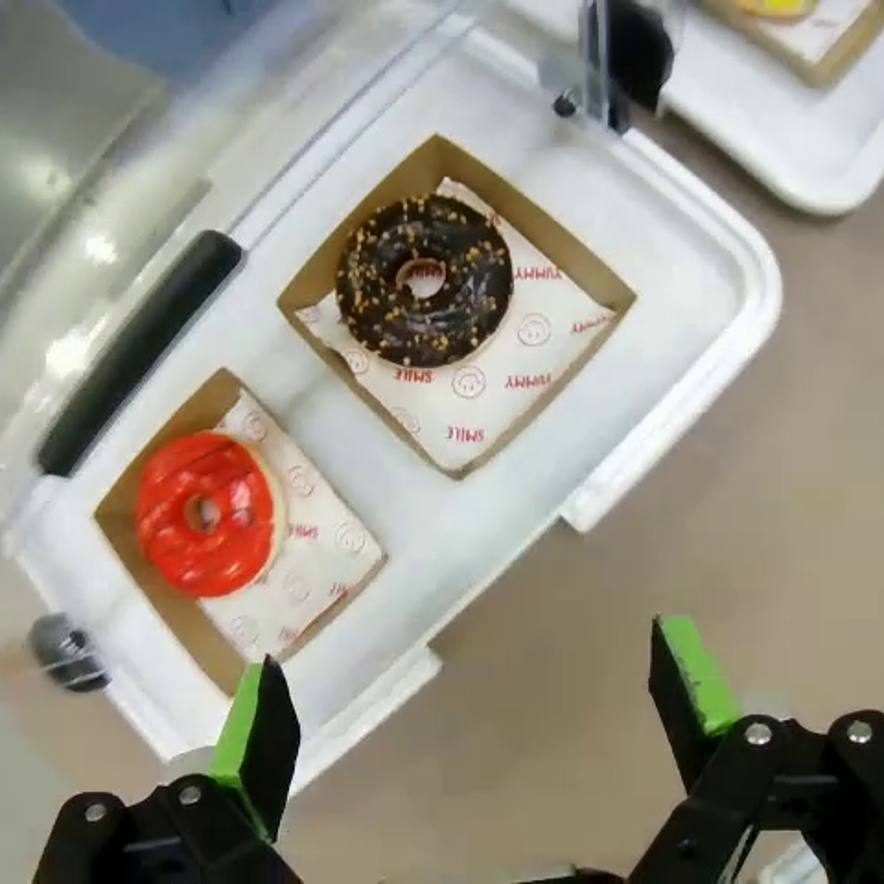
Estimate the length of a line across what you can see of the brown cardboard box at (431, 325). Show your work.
Real size: about 13.4 cm
Edge pixels: (361, 396), (544, 212)
Size in pixels = sqrt((544 - 361)^2 + (396 - 212)^2) = 260 px
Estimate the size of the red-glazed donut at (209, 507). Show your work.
Real size: about 9.0 cm
Edge pixels: (165, 445), (248, 583)
Size in pixels = sqrt((248 - 165)^2 + (583 - 445)^2) = 161 px
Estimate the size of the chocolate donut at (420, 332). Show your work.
Real size: about 9.1 cm
Edge pixels: (361, 343), (485, 219)
Size in pixels = sqrt((485 - 361)^2 + (343 - 219)^2) = 175 px
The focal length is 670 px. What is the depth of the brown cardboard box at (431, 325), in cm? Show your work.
Depth = focal length * real size / size in pixels = 670 * 13.4 / 260 = 34.5 cm
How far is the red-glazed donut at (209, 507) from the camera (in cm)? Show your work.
Depth = focal length * real size / size in pixels = 670 * 9.0 / 161 = 37.5 cm
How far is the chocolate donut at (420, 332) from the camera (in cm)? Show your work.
Depth = focal length * real size / size in pixels = 670 * 9.1 / 175 = 34.8 cm
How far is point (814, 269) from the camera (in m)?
0.32
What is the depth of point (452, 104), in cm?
35.1
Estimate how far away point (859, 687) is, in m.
0.30
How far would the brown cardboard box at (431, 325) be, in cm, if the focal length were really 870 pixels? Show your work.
Depth = focal length * real size / size in pixels = 870 * 13.4 / 260 = 44.8 cm
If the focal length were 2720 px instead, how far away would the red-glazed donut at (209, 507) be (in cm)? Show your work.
Depth = focal length * real size / size in pixels = 2720 * 9.0 / 161 = 152.0 cm
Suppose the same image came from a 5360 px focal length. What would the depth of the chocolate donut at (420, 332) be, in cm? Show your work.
Depth = focal length * real size / size in pixels = 5360 * 9.1 / 175 = 278.7 cm
